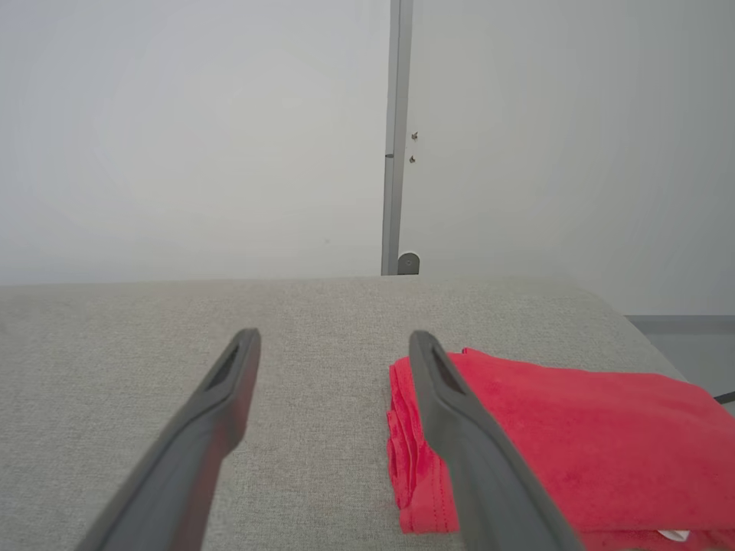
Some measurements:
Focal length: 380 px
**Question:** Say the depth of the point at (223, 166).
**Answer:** 59.5cm

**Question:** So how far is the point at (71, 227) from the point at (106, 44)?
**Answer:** 32.2cm

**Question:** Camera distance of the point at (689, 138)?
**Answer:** 69.2cm

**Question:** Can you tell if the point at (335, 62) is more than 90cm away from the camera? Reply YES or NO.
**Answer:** NO

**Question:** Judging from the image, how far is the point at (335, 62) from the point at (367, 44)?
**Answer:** 5.0cm

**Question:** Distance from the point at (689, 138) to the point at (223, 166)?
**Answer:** 80.7cm

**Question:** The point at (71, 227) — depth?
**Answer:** 62.1cm

